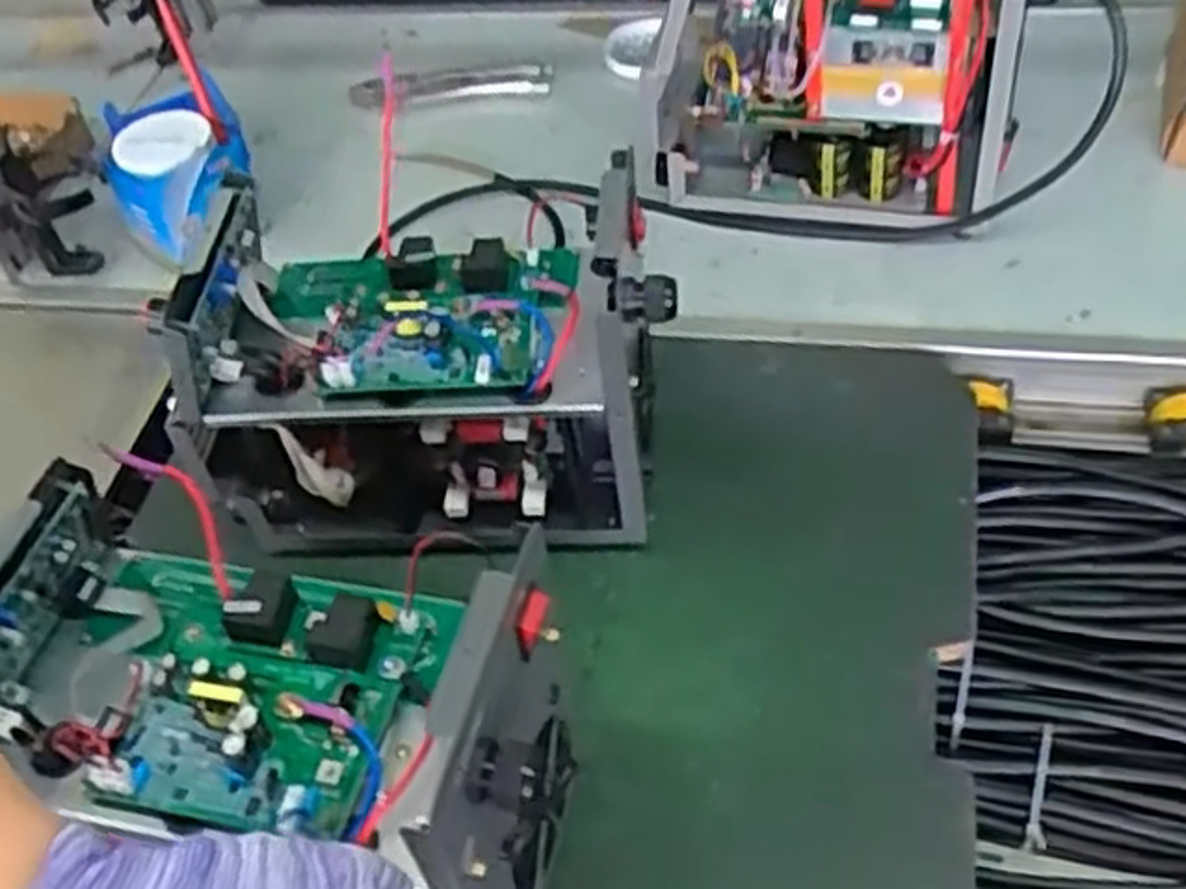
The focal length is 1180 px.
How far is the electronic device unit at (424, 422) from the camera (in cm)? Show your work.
Edges: (165, 317), (674, 317)
Actual size ≈ 33.8 cm
Apparent size = 674 - 165 = 509 px
Depth = focal length · actual size / apparent size = 1180 · 33.8 / 509 = 78.4 cm
